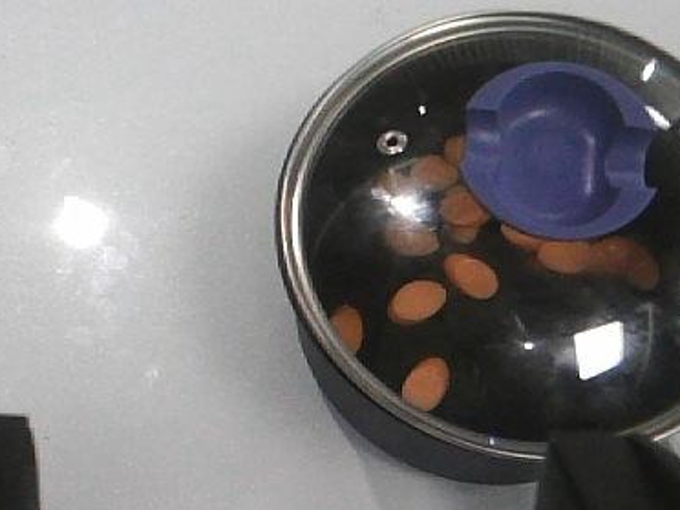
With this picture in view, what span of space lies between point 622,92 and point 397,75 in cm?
9.8

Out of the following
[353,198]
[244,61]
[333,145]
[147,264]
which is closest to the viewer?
[333,145]

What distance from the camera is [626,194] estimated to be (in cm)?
27.2

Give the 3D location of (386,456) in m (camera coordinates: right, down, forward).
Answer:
(0.019, 0.084, 0.374)

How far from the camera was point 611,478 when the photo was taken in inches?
3.96

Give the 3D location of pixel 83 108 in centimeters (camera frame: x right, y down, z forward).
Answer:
(-12.7, -7.2, 43.8)

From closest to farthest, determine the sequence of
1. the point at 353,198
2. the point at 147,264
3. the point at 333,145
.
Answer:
the point at 333,145 < the point at 353,198 < the point at 147,264

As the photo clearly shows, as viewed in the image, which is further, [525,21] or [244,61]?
[244,61]

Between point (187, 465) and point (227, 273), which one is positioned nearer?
point (187, 465)

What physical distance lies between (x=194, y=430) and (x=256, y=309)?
0.060 metres

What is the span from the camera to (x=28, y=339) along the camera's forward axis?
0.390 meters

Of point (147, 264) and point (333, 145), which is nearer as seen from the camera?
point (333, 145)

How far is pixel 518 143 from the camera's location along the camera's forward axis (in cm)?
27.9

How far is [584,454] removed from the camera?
105mm

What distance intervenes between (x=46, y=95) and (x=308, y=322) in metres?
0.219

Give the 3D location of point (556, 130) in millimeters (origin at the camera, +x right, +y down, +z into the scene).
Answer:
(66, -38, 281)

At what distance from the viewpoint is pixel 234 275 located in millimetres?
404

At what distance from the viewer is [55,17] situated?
0.459 meters

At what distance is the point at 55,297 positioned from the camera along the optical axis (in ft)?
1.306

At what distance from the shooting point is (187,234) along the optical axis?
16.20 inches

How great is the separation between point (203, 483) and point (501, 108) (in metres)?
0.196

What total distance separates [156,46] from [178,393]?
0.182 metres

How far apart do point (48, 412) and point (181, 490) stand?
0.068 m
